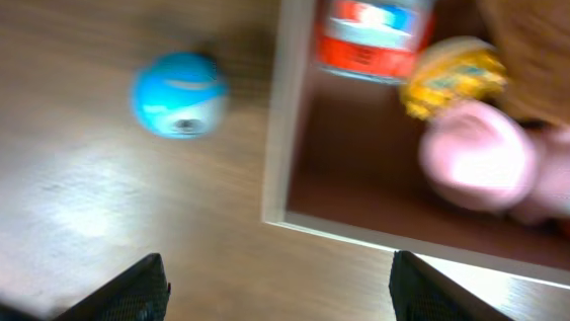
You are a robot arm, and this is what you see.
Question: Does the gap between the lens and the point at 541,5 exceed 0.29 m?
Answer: Nope

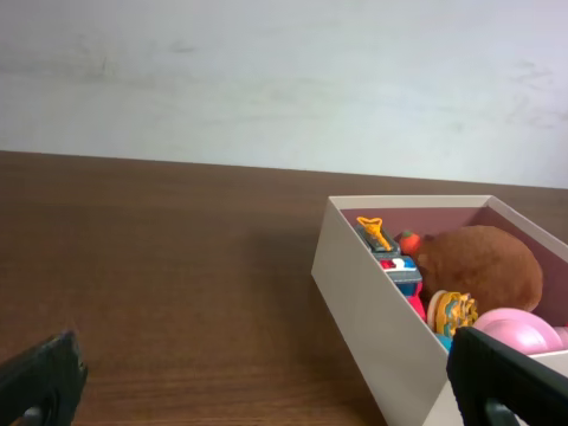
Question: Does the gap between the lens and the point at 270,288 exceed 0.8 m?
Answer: Nope

